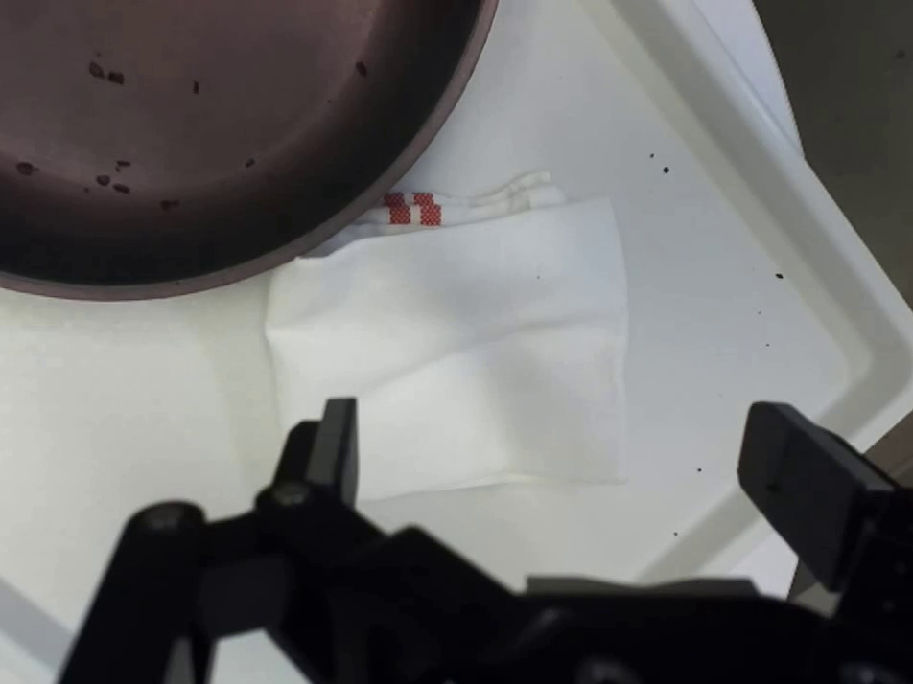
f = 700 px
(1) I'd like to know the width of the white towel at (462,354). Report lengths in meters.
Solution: I'd say 0.179 meters.
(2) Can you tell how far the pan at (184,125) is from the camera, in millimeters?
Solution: About 324 millimeters.
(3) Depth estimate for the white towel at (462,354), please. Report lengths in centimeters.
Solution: Roughly 35.4 centimeters from the viewpoint.
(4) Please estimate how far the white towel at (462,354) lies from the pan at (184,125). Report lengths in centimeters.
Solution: approx 17.1 centimeters
